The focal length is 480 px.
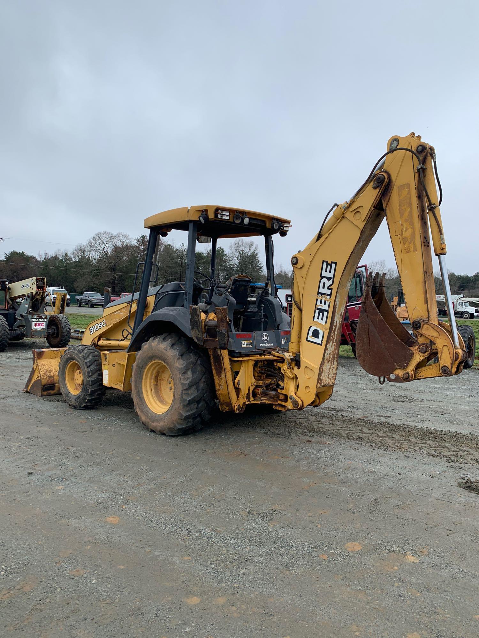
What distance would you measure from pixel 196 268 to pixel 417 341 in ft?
9.12

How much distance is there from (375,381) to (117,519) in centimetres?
730

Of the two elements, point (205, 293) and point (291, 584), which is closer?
point (291, 584)

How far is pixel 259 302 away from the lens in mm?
6211

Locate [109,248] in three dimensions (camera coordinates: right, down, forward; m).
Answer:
(-17.96, -9.69, 65.56)

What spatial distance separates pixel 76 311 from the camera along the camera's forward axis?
1524 inches

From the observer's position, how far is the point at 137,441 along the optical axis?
5.32 metres

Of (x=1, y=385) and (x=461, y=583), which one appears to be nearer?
(x=461, y=583)

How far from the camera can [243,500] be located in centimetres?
378

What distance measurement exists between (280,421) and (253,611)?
3770mm

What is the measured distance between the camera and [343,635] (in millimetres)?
2311

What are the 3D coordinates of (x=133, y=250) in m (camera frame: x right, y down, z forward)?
(-14.01, -8.97, 62.66)

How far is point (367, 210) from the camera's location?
4262 mm

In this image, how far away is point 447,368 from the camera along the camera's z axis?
12.5ft

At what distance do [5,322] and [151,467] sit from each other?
11.6 m

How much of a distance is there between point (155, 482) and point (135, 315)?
3.17 m

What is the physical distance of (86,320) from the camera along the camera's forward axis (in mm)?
26812

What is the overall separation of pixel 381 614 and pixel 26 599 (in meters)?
1.88

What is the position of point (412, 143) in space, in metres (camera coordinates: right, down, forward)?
(1.47, -1.49, 4.03)

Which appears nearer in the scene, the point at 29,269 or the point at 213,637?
the point at 213,637

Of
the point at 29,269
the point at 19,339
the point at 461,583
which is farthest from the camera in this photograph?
the point at 29,269

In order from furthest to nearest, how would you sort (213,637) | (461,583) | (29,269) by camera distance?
(29,269) > (461,583) > (213,637)

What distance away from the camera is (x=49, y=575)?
2.78 m
